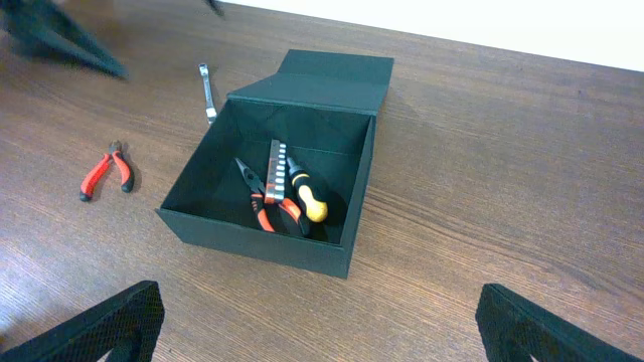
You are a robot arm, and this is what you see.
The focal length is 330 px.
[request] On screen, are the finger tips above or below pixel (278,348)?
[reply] above
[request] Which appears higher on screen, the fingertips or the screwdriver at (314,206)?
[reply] the screwdriver at (314,206)
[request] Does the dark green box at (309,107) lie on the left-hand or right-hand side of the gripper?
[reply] left
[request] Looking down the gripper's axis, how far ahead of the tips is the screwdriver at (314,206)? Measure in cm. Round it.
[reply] 27
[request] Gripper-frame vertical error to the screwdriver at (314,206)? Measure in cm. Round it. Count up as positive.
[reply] -12
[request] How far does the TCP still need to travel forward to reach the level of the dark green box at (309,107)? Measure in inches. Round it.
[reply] 13
